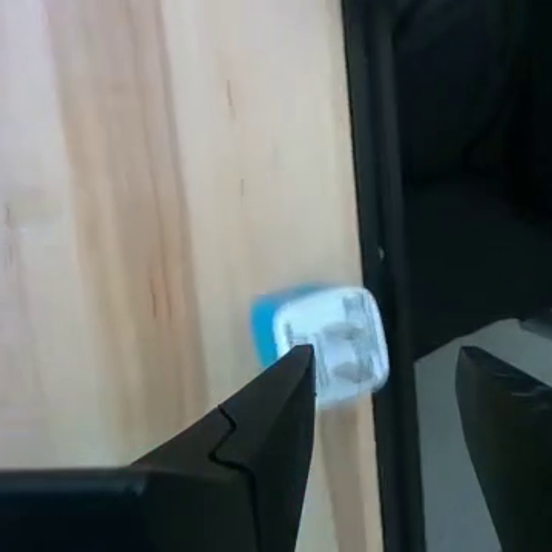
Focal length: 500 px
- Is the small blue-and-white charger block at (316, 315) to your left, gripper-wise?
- Yes.
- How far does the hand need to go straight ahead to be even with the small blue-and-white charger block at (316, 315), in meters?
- 0.047 meters.
